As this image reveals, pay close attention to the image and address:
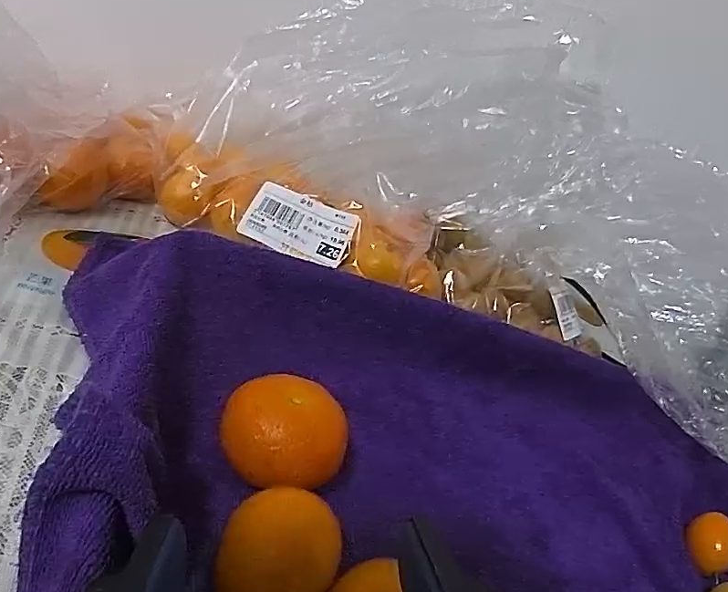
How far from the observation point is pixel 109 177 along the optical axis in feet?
0.93

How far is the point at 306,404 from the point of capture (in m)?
0.17

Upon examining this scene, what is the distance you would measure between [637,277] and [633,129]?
0.567 ft

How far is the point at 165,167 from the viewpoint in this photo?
11.77 inches

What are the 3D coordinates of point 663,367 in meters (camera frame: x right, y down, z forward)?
(0.189, 0.037, 0.315)

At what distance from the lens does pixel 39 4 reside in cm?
30.1

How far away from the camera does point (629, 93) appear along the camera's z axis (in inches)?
16.41

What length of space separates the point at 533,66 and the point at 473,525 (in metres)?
0.24

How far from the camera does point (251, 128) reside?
0.31m

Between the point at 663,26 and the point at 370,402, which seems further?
the point at 663,26

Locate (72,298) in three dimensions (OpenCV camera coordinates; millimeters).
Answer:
(-117, -2, 206)

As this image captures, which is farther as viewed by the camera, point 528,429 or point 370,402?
point 528,429

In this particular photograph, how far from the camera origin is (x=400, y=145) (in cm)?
34.4

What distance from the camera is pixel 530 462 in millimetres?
246

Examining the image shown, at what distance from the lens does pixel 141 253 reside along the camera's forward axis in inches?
8.20

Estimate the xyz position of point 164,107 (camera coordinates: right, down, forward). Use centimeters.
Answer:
(-11.7, -11.9, 31.4)

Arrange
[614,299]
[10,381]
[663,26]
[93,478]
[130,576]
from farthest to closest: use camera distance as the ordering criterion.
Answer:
[663,26], [614,299], [10,381], [93,478], [130,576]

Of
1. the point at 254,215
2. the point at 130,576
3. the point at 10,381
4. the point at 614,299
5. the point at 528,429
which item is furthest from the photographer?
the point at 614,299

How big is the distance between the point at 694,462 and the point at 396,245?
0.22 metres

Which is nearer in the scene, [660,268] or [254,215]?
[254,215]

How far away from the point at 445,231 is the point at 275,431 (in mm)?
220

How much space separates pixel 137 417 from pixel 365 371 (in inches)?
4.99

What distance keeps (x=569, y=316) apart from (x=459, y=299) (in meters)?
0.07
